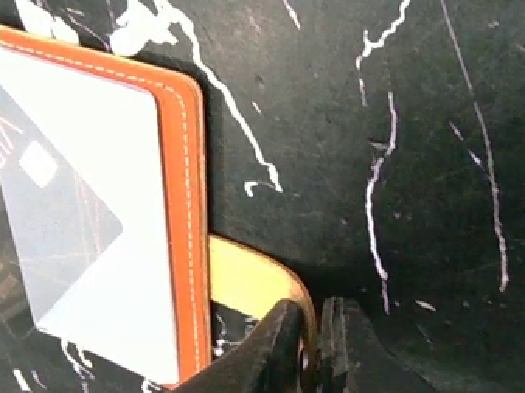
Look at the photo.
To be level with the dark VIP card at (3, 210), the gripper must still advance 4 cm.
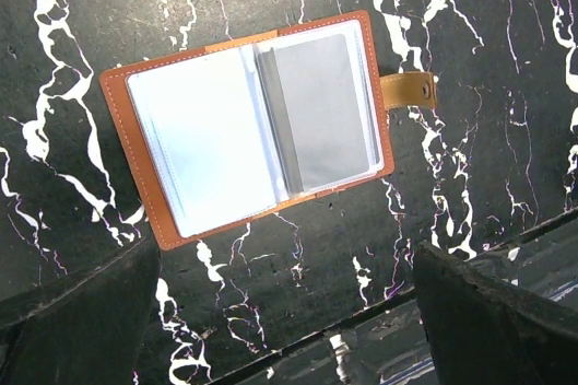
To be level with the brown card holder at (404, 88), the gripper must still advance 14 cm.
